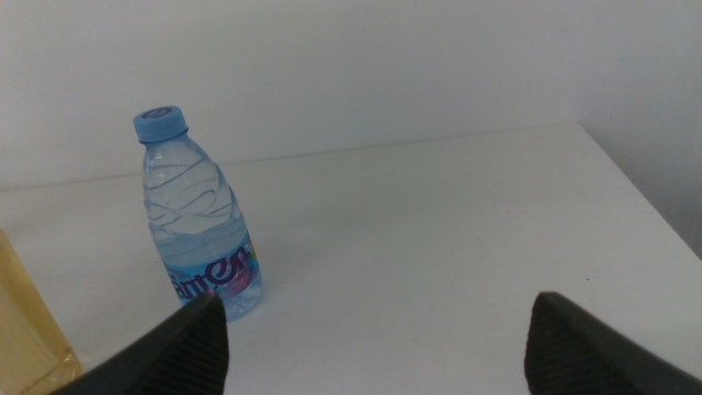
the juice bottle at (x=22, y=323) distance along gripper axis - 17.1 centimeters.
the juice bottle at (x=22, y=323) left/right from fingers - 21.9 centimeters to the left.
